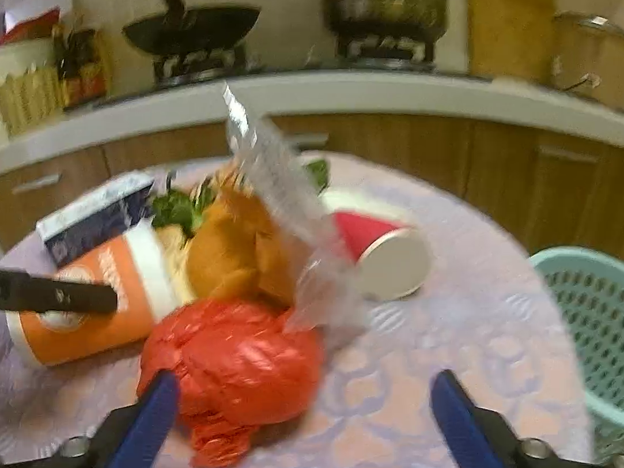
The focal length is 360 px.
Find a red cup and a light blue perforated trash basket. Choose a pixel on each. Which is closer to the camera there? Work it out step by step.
Red cup: pixel (390, 253), depth ≈ 21.5 cm
Light blue perforated trash basket: pixel (604, 323), depth ≈ 36.7 cm
Depths: 21.5 < 36.7
Answer: red cup
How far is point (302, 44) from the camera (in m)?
0.857
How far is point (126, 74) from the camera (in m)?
0.877
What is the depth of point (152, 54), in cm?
59.8
